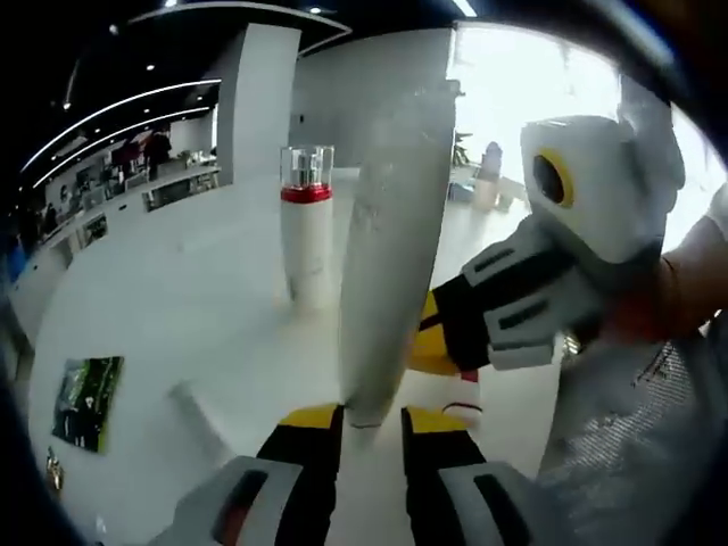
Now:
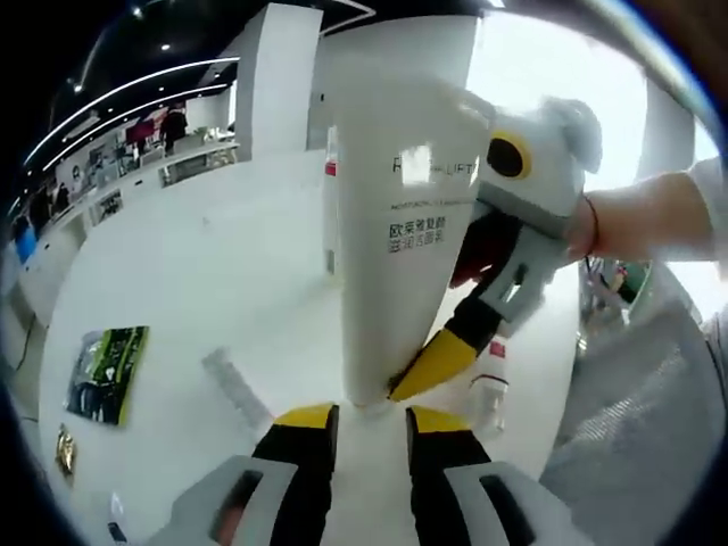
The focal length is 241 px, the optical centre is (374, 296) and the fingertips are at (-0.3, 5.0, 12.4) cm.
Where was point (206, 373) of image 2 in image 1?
[173, 404]
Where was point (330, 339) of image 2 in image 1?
[293, 368]
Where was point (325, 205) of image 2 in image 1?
[283, 231]
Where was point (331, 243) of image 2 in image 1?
[291, 270]
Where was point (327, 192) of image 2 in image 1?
[283, 218]
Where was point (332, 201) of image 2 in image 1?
[288, 228]
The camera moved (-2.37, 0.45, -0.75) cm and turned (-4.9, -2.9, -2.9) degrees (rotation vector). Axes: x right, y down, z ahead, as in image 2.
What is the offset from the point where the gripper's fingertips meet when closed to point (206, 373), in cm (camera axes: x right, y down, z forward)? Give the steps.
Same point in image 1: (173, 404)
Lens distortion: too large to triangulate
Depth by eye ≈ 15.9 cm
Right of the camera ≈ -14.1 cm
Down from the camera ≈ 6.5 cm
Offset = (right, down, depth) - fingertips = (-14.1, 6.5, 15.9) - (-0.3, 5.0, 12.4) = (-13.8, 1.5, 3.5) cm
If I closed now, would that point be between the fingertips? no
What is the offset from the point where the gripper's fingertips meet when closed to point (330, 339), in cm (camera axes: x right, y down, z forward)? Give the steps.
Same point in image 1: (293, 368)
Lens distortion: too large to triangulate
Depth by eye ≈ 20.6 cm
Right of the camera = (x - centre x) × depth / focal length = (330 - 374) × 20.6 / 241 = -3.8 cm
Down from the camera = (y - centre y) × depth / focal length = (339 - 296) × 20.6 / 241 = 3.7 cm
Offset = (right, down, depth) - fingertips = (-3.8, 3.7, 20.6) - (-0.3, 5.0, 12.4) = (-3.5, -1.3, 8.2) cm
If I closed now, would that point be between the fingertips? no
